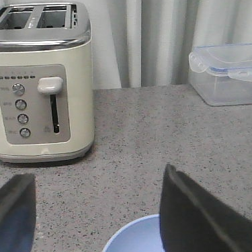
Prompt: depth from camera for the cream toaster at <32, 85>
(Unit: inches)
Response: about 15.1 in

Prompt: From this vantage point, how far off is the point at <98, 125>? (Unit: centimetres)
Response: about 55.7 cm

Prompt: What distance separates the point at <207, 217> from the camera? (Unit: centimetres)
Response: about 8.5 cm

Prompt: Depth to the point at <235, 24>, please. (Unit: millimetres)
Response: about 687 mm

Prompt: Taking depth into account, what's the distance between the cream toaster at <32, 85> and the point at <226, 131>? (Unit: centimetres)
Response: about 32.1 cm

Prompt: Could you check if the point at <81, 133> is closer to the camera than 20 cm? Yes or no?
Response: no

